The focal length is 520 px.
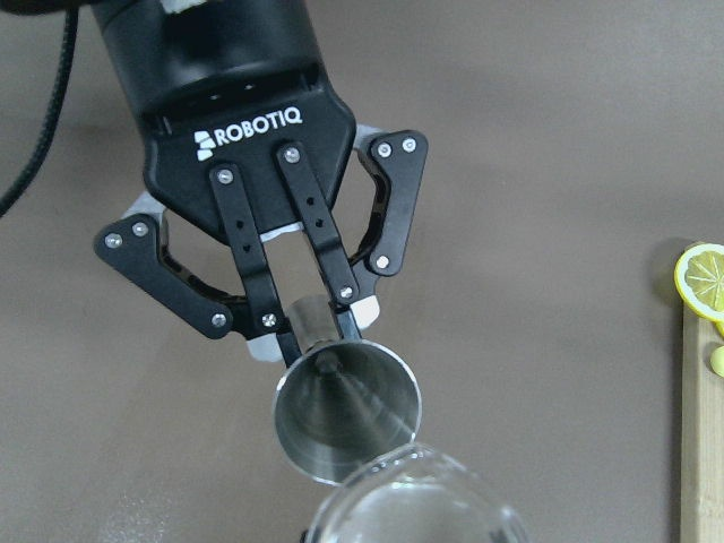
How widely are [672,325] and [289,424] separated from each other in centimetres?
34.1

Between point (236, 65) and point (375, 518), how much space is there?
132 millimetres

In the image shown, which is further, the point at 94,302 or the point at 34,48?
the point at 34,48

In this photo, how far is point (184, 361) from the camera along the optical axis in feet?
1.16

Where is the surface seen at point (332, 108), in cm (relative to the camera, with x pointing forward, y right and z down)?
(18.5, -1.1, -5.7)

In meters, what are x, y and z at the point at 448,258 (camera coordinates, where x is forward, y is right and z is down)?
(0.386, 0.063, -0.008)

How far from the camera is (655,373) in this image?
378 mm

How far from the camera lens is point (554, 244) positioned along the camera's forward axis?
39.6 cm

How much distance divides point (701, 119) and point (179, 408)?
0.47 metres

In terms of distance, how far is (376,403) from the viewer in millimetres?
177

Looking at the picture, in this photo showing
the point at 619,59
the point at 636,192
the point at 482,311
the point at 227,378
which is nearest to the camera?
the point at 227,378

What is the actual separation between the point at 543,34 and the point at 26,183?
403mm

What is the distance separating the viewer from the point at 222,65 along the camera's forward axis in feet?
0.51

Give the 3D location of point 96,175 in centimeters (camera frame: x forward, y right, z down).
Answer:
(37.9, -19.3, -6.8)

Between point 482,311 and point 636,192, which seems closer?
point 482,311

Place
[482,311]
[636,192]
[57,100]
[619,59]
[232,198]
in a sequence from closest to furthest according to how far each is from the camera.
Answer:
[232,198] → [57,100] → [482,311] → [636,192] → [619,59]

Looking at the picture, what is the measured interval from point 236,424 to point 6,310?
6.87 inches

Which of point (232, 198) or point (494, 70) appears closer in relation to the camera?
point (232, 198)

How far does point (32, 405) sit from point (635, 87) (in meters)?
0.51

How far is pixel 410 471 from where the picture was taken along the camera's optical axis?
14.3 cm

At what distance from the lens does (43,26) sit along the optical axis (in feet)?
1.33

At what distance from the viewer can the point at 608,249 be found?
15.69 inches

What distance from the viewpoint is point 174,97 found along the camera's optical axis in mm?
161
